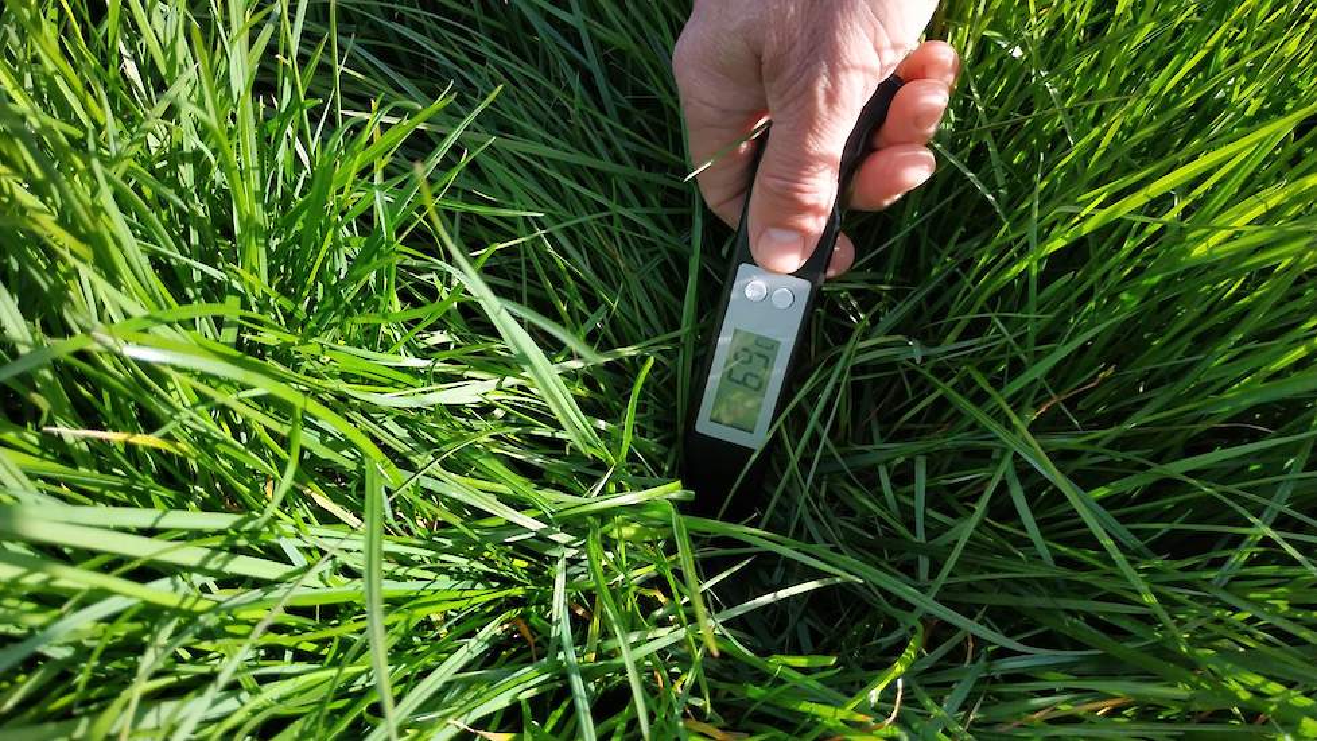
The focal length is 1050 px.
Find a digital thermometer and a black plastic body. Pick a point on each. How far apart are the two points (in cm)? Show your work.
Digital thermometer: at (761, 346), depth ≈ 31.5 cm
Black plastic body: at (727, 460), depth ≈ 32.1 cm
Offset in the image plane ≈ 3.6 cm
Depth offset = 32.1 - 31.5 = 0.6 cm
Straight-line distance = sqrt(offset in the image plane^2 + depth offset^2) = sqrt(3.6^2 + 0.6^2) = 3.6 cm
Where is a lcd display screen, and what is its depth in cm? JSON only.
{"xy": [745, 380], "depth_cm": 31.4}
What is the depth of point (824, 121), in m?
0.305
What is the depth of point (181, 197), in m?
0.271
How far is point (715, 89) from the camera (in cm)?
33.1
